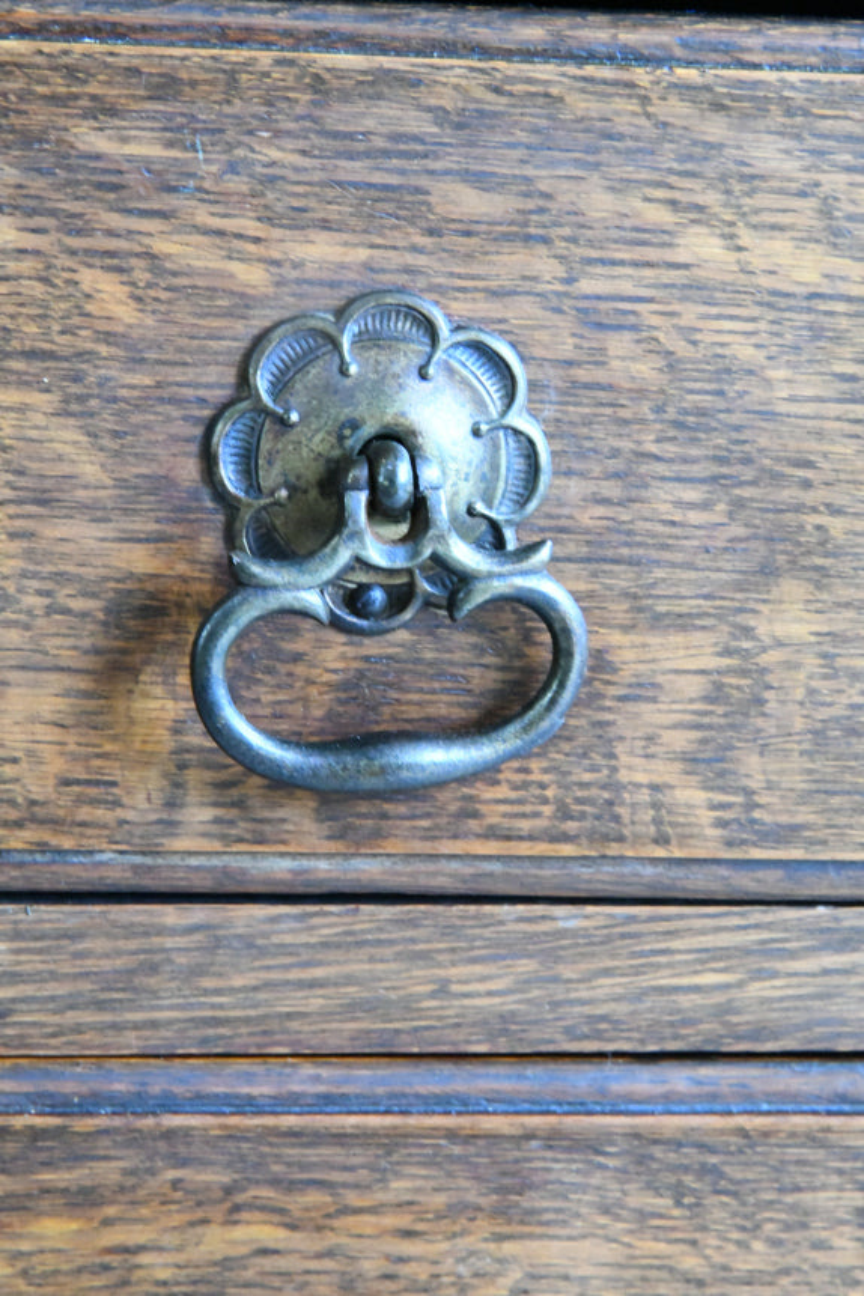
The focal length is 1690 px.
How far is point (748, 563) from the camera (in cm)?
23.1
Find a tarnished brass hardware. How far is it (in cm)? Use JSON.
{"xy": [383, 521], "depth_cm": 22.6}
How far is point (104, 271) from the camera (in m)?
0.221
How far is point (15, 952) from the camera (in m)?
0.236
